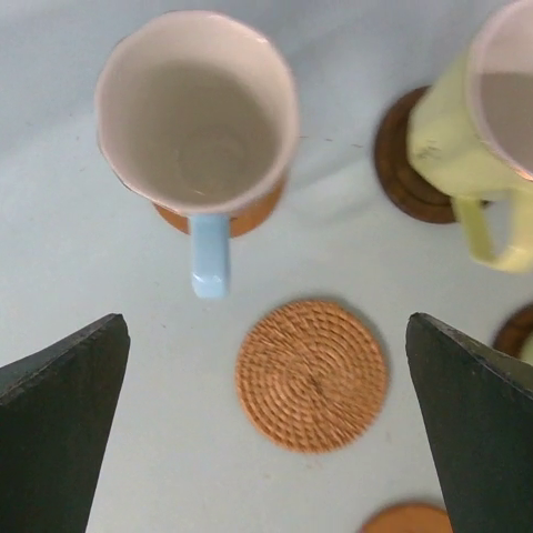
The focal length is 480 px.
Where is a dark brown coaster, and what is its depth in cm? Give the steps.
Location: (399, 157)
Edges: (395, 101), (420, 220)
Span in pixels = √((420 - 395)² + (220 - 101)²) = 122 px
True span ≈ 7.9 cm
Distance from the camera = focal length × true span / span in pixels = 480 × 7.9 / 122 = 31.1 cm
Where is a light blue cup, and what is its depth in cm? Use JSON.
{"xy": [195, 111], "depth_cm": 27.0}
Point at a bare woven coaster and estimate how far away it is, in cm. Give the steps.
Location: (311, 374)
Edges: (256, 323), (364, 431)
Span in pixels = √((364 - 256)² + (431 - 323)²) = 153 px
True span ≈ 10.0 cm
Distance from the camera = focal length × true span / span in pixels = 480 × 10.0 / 153 = 31.4 cm
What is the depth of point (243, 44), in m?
0.20
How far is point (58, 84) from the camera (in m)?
0.30
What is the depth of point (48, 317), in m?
0.31
